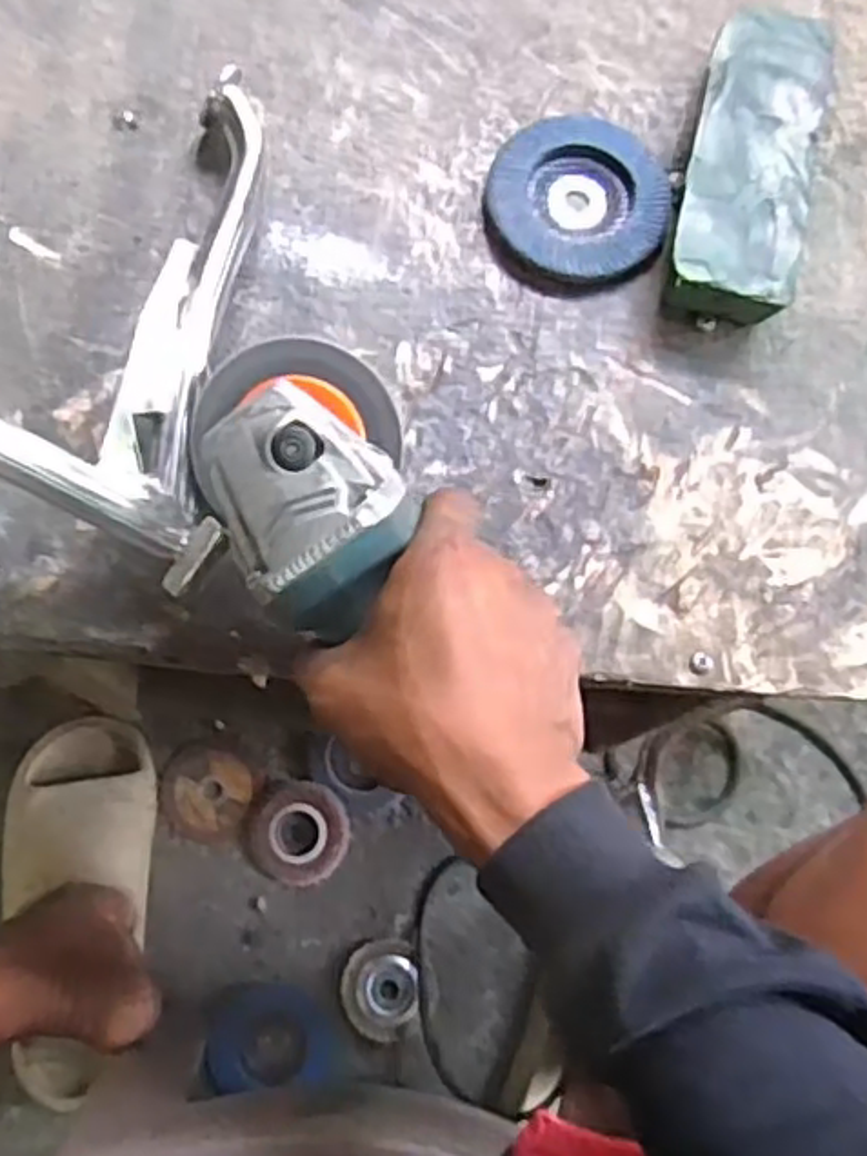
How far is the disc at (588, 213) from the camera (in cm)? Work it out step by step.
Endpoints: (482, 203), (673, 203)
Actual size ≈ 10.2 cm
Size in pixels = 673 - 482 = 191 px
Focal length ≈ 1030 px
Depth = focal length · actual size / size in pixels = 1030 · 10.2 / 191 = 55.0 cm
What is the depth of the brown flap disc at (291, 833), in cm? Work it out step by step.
Endpoints: (242, 833), (352, 833)
Actual size ≈ 9.3 cm
Size in pixels = 352 - 242 = 110 px
Depth = focal length · actual size / size in pixels = 1030 · 9.3 / 110 = 87.1 cm
